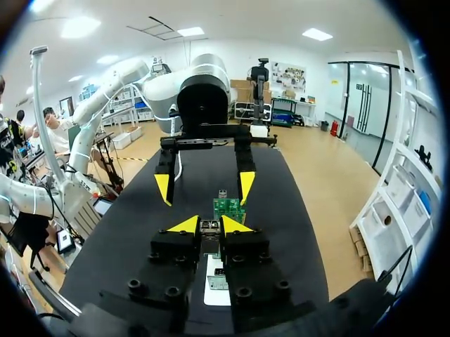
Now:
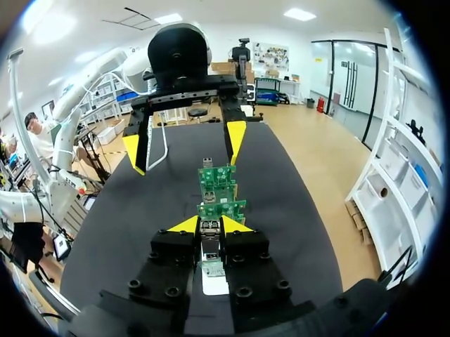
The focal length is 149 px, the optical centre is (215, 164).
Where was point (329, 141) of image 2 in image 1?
[340, 166]
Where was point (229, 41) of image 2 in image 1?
[249, 59]
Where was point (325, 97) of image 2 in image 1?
[339, 120]
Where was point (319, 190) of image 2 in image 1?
[325, 216]
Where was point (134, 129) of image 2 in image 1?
[165, 169]
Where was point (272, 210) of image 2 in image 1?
[274, 237]
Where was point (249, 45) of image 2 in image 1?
[268, 65]
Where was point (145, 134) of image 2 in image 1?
[173, 172]
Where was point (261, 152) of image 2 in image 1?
[271, 179]
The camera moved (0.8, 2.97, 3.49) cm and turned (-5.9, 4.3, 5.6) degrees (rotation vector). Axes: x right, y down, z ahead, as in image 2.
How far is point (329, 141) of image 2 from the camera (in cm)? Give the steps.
Same point in image 1: (340, 166)
Lens distortion: too large to triangulate
Depth ≈ 201.1 cm
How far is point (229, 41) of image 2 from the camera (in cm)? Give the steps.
Same point in image 1: (249, 59)
Lens distortion: too large to triangulate
Depth ≈ 289.1 cm
